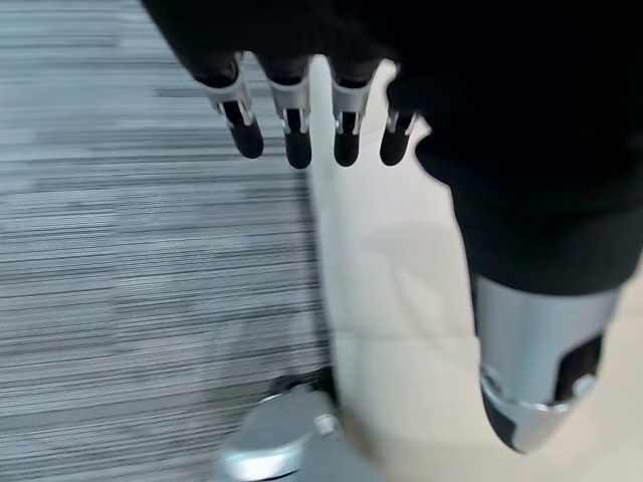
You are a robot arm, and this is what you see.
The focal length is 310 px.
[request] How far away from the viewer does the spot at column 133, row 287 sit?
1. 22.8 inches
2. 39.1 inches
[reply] 1. 22.8 inches
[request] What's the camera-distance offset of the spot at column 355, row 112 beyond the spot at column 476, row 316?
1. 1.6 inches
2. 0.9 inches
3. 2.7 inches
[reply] 3. 2.7 inches
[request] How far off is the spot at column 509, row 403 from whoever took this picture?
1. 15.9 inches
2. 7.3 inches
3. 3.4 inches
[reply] 3. 3.4 inches
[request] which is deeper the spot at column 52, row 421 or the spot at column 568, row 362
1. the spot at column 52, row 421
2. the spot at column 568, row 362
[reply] 1. the spot at column 52, row 421
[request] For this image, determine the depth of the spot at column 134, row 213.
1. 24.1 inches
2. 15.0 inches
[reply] 1. 24.1 inches
